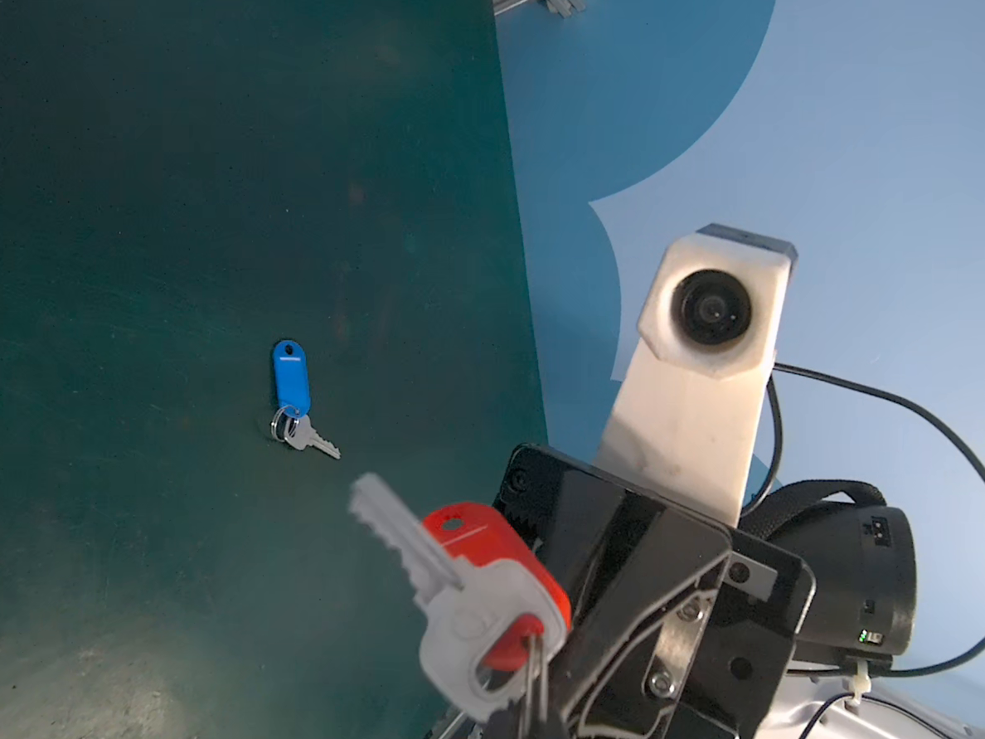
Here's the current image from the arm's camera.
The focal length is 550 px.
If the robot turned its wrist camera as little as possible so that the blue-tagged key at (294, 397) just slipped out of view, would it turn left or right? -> Right.
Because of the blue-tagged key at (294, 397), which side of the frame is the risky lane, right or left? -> Left.
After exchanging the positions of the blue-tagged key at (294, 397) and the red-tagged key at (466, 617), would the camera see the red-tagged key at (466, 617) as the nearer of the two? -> No.
